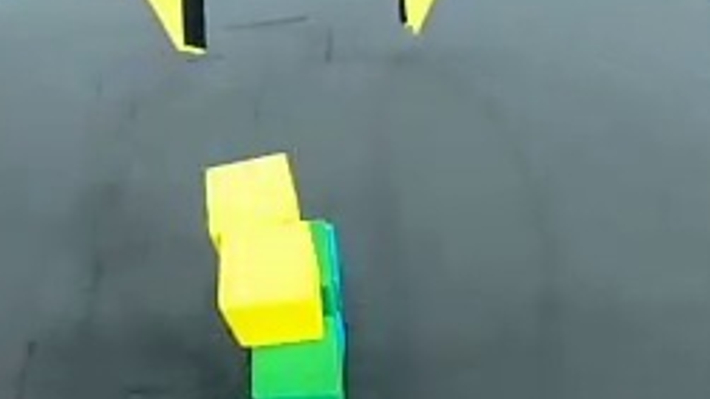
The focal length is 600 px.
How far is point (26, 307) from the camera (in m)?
0.309
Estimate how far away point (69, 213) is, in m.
0.337
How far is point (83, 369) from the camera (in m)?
0.285
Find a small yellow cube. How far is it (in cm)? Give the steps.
Location: (250, 191)
Endpoints: (208, 207), (293, 186)
Size in pixels = √((293 - 208)² + (207 - 186)²) = 88 px
Real size ≈ 3.1 cm
Depth = focal length × real size / size in pixels = 600 × 3.1 / 88 = 21.1 cm
